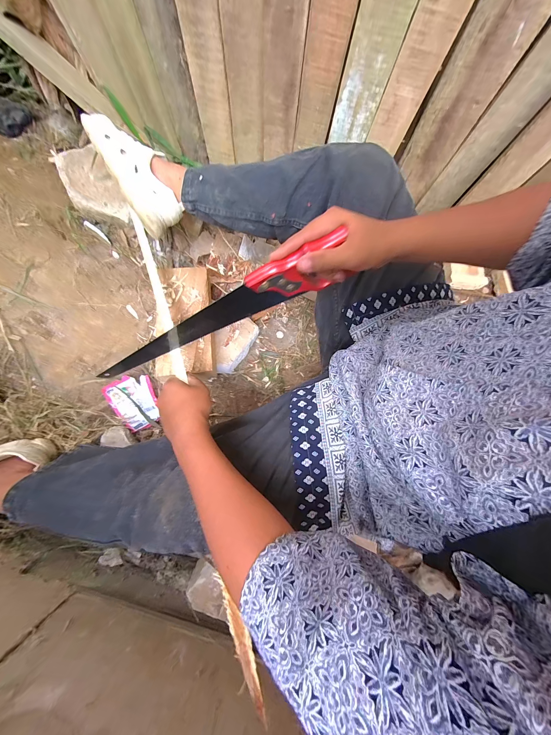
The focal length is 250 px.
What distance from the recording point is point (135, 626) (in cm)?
45.0

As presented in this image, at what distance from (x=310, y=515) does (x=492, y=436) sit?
0.256 m

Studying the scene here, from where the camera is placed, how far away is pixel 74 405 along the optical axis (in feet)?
2.039

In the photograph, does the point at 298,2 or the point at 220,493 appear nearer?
the point at 220,493

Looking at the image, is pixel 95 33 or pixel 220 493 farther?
pixel 95 33

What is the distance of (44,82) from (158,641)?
125.8 cm

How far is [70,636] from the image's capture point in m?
0.399

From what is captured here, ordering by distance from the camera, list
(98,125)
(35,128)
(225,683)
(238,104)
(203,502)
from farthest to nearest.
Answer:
(35,128) > (238,104) > (98,125) > (225,683) > (203,502)

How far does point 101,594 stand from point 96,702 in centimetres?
17.1

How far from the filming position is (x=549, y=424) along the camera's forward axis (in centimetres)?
16.1

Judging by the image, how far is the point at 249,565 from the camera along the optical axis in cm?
22.6

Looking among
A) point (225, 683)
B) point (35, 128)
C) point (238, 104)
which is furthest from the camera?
point (35, 128)

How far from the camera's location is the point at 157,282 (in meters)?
0.532

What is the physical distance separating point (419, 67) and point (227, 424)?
0.745 m

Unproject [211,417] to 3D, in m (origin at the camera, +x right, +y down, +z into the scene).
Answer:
(-0.169, 0.132, 0.661)

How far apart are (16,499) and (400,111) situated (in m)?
1.071

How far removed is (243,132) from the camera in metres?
0.650

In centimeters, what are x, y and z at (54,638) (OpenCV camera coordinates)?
(-34.1, 41.9, 38.8)

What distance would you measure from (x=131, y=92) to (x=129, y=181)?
345 millimetres

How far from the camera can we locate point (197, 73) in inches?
21.72

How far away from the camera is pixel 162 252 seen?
76.0 cm

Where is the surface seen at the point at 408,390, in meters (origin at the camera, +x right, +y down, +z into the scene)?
(0.154, 0.026, 0.290)

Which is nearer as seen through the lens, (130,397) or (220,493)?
(220,493)
